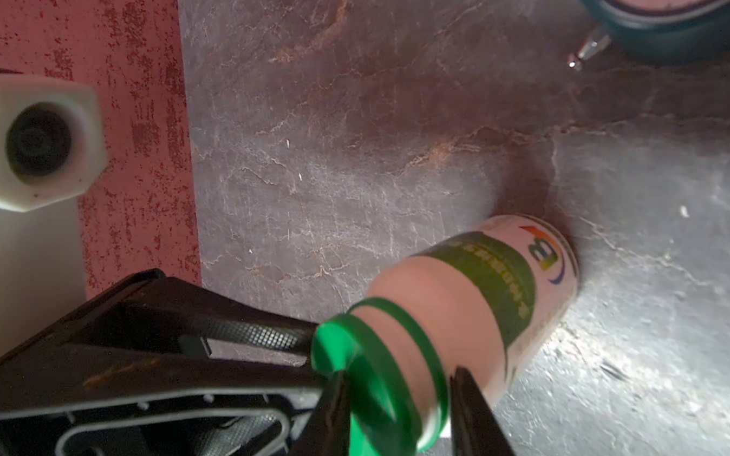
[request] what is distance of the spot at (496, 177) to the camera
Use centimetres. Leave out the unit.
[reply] 17.1
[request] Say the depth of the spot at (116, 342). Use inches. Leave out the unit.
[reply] 5.5
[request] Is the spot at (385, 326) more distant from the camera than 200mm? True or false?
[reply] False
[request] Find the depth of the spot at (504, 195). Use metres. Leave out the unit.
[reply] 0.171
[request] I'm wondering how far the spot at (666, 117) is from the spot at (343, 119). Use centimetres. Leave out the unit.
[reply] 18.0
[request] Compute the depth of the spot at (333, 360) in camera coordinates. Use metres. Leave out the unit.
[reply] 0.106
